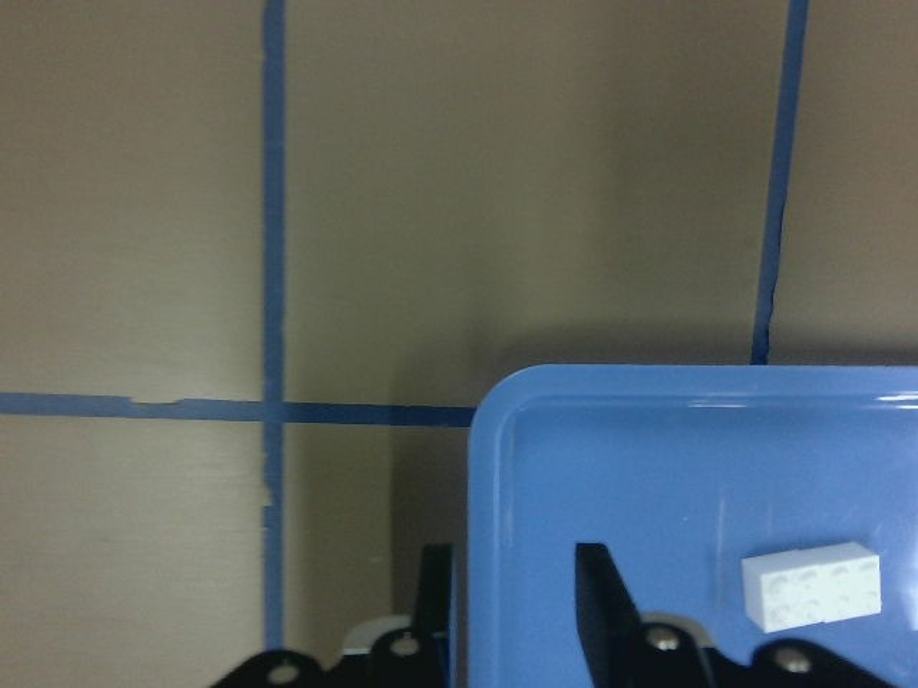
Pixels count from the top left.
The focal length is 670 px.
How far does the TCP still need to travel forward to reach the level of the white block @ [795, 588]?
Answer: About 167 mm along the axis.
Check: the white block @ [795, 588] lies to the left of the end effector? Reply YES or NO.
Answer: NO.
